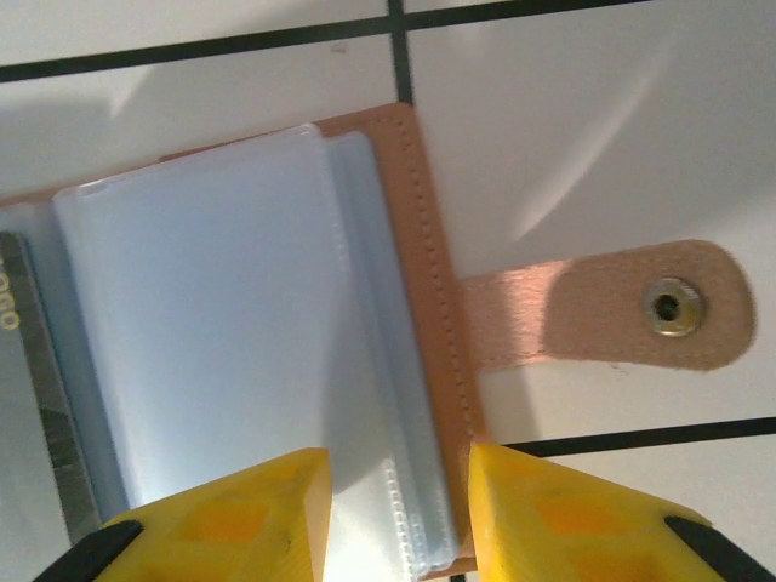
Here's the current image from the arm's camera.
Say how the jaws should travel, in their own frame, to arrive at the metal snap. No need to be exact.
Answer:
right: 6 cm, up: 2 cm, forward: 3 cm
